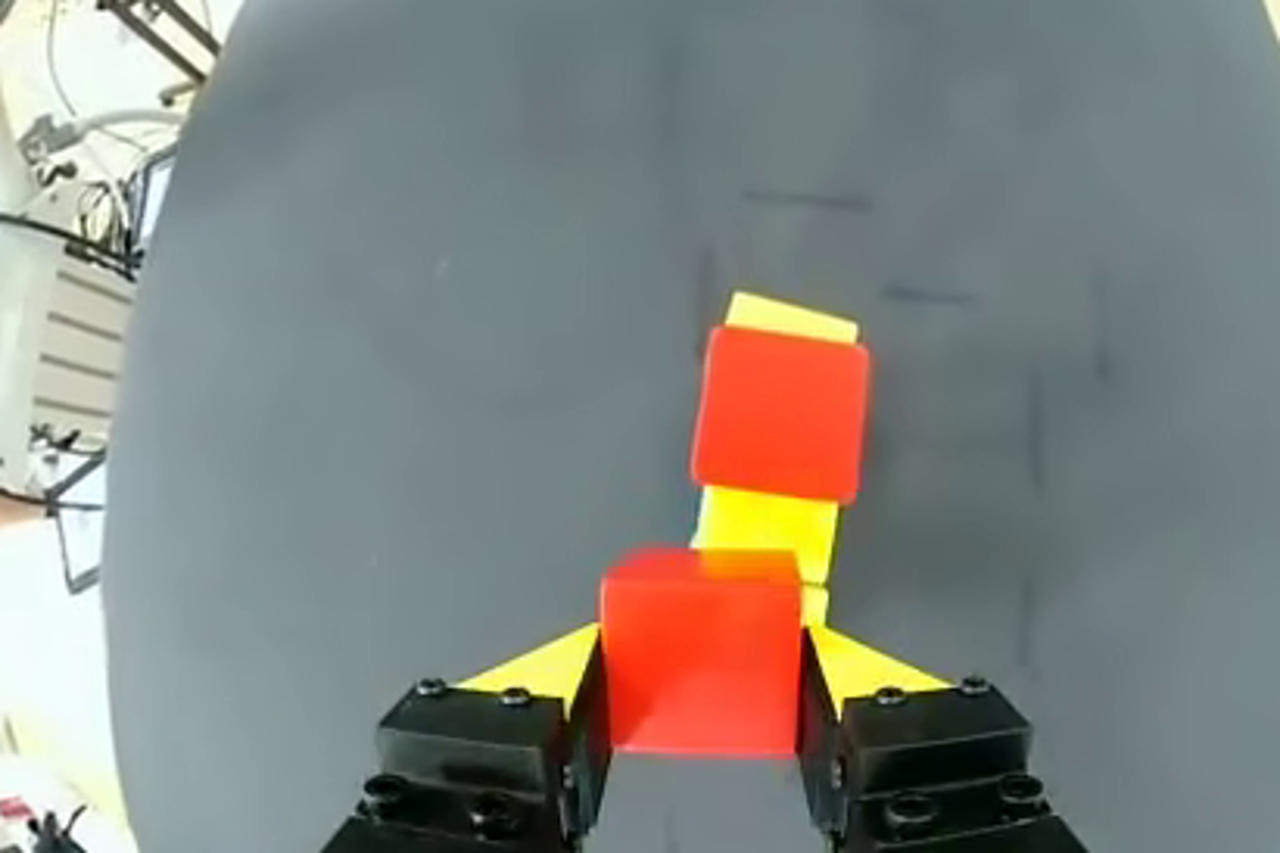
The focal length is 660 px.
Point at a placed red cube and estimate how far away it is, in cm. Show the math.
Position in the image: (783, 412)
Edge pixels: (702, 398), (866, 420)
Size in pixels = √((866 − 702)² + (420 − 398)²) = 165 px
True size ≈ 3.0 cm
Distance from the camera = focal length × true size / size in pixels = 660 × 3.0 / 165 = 12.0 cm
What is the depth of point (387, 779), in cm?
6.7
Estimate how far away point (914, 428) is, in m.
0.23
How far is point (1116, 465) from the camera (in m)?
0.23
